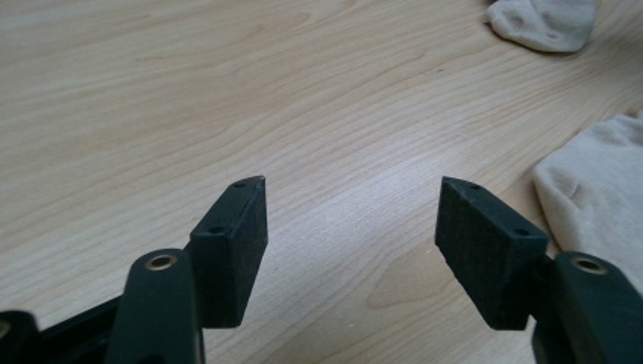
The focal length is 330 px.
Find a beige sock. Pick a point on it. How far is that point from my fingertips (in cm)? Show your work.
Where the fingertips would meet: at (349, 204), depth ≈ 11.4 cm
Beige sock: at (545, 25), depth ≈ 26.5 cm
Forward = object depth - fingertip depth = 26.5 - 11.4 = 15.1 cm
Right of the fingertips ≈ 17.2 cm
Down from the fingertips ≈ -13.5 cm
Distance = √(forward² + right² + down²) = √(15.1² + 17.2² + (-13.5)²) = 26.6 cm
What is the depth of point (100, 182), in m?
0.175
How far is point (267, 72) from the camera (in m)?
0.233
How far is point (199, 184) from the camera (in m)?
0.177
